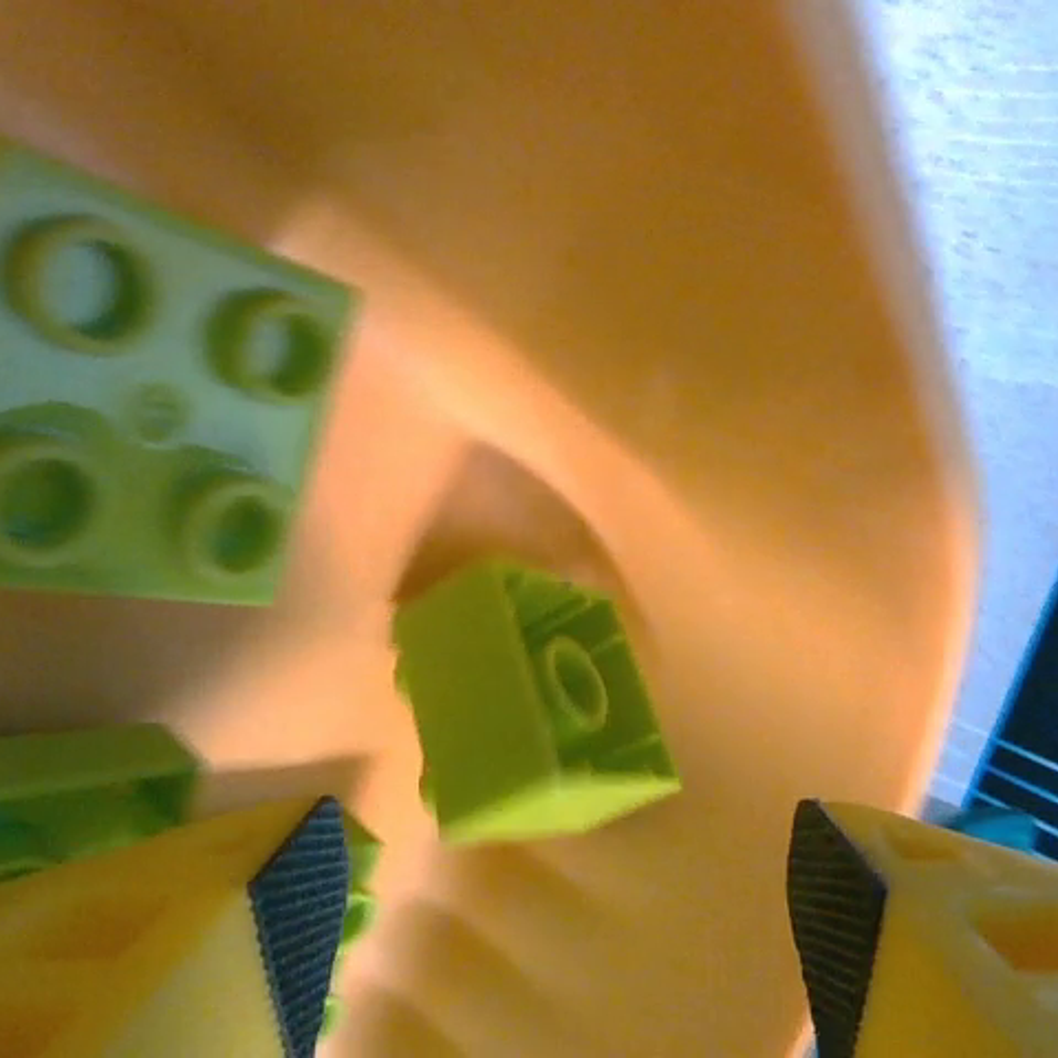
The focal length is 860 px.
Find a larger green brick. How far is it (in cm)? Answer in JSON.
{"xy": [115, 408], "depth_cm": 7.1}
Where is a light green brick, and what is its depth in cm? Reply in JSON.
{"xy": [534, 702], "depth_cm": 10.7}
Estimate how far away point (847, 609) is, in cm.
10.5
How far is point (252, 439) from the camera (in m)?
0.08
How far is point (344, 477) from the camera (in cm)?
10.6
